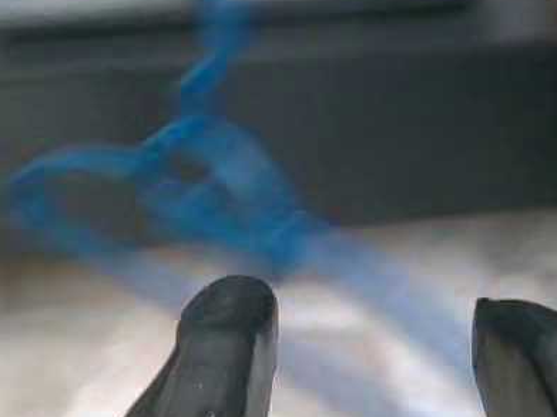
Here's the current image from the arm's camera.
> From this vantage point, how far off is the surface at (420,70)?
87.8 centimetres
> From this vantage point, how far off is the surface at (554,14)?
100.7 centimetres
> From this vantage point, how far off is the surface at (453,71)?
88.3 centimetres
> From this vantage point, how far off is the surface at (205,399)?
6.4 centimetres
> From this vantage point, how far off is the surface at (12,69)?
88.9 centimetres
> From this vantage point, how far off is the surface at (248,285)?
9.7 centimetres
